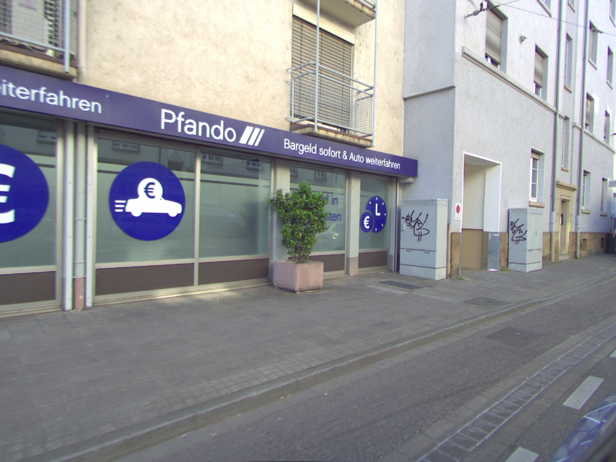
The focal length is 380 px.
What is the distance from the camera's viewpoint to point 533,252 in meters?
11.7

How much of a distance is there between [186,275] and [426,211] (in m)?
5.90

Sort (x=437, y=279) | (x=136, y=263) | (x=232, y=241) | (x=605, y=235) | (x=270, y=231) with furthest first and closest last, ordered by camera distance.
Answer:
(x=605, y=235)
(x=437, y=279)
(x=270, y=231)
(x=232, y=241)
(x=136, y=263)

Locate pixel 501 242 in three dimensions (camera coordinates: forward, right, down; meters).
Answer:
(11.38, 5.60, 0.31)

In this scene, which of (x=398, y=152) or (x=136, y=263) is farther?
(x=398, y=152)

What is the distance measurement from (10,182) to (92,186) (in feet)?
3.04

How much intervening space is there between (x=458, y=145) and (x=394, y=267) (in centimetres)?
335

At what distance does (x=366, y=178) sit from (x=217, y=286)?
5.85 m

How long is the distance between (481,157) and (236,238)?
7523 mm

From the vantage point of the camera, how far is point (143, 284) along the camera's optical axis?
19.1 ft

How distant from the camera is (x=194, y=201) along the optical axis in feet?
20.8

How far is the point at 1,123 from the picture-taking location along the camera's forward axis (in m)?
5.30

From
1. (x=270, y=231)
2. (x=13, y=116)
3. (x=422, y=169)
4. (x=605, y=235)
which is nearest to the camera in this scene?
(x=13, y=116)

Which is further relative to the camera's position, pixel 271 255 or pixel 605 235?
pixel 605 235

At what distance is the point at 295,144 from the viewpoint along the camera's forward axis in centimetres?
716

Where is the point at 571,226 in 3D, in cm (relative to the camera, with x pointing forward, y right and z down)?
(1638, 1085, -19)

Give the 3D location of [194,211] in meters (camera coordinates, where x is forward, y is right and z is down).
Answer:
(6.35, -1.93, -0.32)

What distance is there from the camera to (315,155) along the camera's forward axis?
295 inches

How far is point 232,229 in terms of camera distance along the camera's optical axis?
6937 millimetres

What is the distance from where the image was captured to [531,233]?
11552 millimetres

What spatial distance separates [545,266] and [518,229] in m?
1.73

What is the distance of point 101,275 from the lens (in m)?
5.40

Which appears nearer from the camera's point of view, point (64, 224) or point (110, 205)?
point (64, 224)
